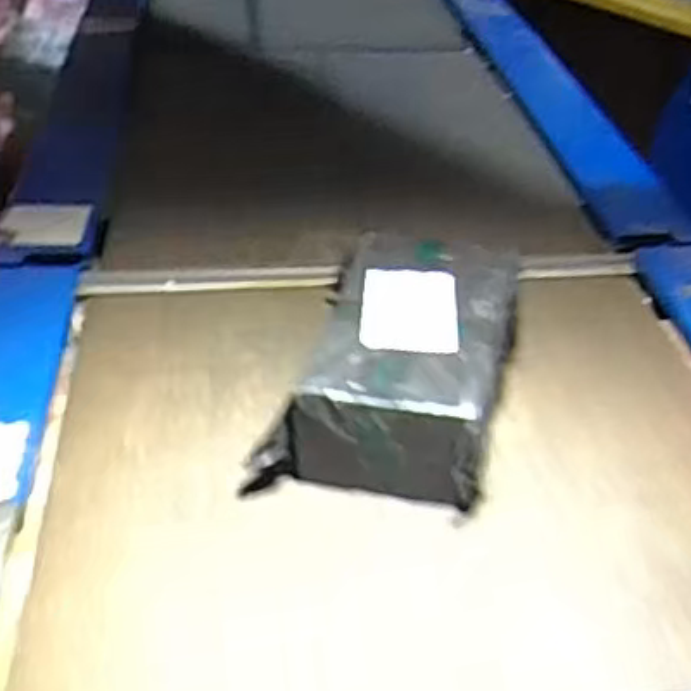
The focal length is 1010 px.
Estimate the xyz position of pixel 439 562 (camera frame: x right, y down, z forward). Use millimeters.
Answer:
(75, 174, 802)

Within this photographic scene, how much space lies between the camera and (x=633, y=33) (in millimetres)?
2485

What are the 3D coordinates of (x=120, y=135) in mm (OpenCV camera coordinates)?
(-308, -287, 1418)

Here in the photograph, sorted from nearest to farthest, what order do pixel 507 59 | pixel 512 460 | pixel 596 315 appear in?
pixel 512 460 < pixel 596 315 < pixel 507 59

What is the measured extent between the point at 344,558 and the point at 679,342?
47.7 centimetres

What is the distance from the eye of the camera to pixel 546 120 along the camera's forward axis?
1.59 metres

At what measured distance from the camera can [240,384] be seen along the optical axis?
0.97 metres

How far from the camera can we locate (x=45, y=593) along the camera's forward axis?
75.1 centimetres

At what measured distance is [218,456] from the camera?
88.2 cm

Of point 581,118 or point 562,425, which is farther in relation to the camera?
point 581,118

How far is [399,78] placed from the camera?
1.82 meters

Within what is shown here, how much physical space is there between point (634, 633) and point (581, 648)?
1.65 inches

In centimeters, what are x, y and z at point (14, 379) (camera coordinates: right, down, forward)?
(-30.1, 3.1, 93.8)

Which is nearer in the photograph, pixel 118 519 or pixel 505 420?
pixel 118 519

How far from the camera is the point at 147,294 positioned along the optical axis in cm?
112.0

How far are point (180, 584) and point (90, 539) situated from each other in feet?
0.27

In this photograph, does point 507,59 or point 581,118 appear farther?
point 507,59

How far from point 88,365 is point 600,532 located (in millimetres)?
521

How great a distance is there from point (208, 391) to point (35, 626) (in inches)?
11.75

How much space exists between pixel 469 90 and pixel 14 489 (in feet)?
3.92

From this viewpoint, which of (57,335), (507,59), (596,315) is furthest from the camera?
(507,59)

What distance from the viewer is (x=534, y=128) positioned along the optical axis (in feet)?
5.19

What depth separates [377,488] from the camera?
0.82 metres
